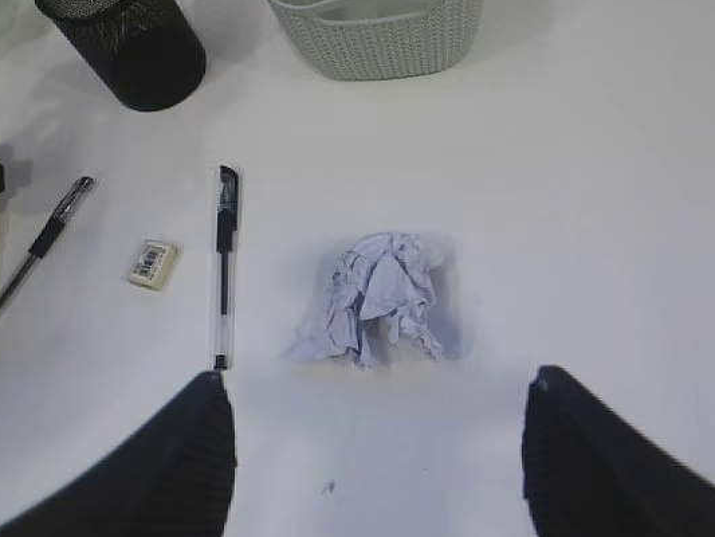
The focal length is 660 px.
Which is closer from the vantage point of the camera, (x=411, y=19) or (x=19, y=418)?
(x=411, y=19)

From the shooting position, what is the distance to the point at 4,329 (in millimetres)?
475

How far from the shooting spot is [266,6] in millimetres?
540

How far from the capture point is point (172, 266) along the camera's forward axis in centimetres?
46.6

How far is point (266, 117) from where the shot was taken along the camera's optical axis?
1.637 feet

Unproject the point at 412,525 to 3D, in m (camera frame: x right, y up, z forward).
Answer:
(0.031, -0.144, 0.375)

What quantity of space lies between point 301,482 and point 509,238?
19.8 centimetres

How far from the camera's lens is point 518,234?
0.423m

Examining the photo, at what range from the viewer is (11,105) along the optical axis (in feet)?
1.817

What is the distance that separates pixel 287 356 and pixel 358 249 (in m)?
0.083

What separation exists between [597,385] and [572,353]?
0.90 inches

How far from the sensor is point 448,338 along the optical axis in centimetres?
40.8

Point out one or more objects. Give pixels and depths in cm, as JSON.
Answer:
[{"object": "paper", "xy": [377, 298], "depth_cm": 38.5}]

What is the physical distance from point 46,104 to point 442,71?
32.3 cm

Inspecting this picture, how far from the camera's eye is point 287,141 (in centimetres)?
48.7

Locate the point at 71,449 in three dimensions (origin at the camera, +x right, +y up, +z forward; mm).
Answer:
(-181, -115, 432)

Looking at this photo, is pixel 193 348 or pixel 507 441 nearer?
pixel 507 441

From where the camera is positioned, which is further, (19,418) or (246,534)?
(19,418)
